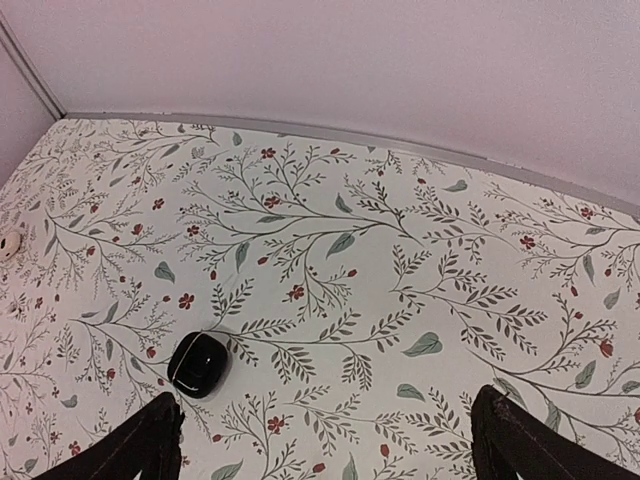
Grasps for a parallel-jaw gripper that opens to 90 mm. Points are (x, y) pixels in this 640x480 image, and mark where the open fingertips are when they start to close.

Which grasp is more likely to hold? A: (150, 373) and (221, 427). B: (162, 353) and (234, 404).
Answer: B

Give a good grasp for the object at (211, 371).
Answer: [[174, 337], [228, 404]]

